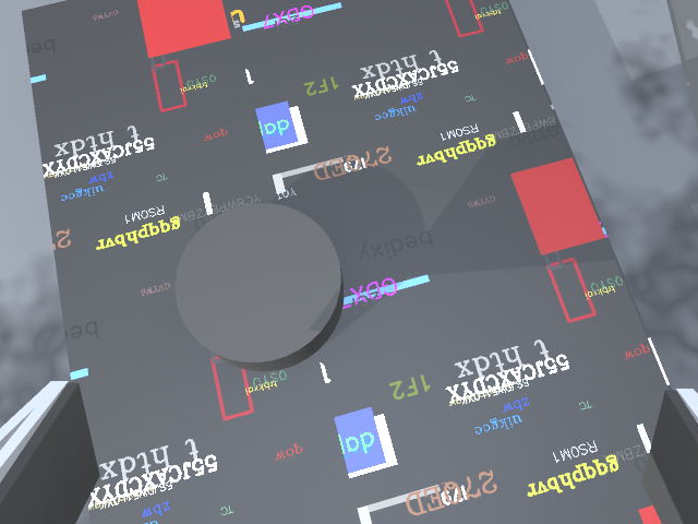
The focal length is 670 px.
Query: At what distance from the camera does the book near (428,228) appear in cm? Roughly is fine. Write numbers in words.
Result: fifteen centimetres
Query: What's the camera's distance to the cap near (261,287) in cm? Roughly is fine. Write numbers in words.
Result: fourteen centimetres
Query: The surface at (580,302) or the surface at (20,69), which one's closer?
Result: the surface at (580,302)
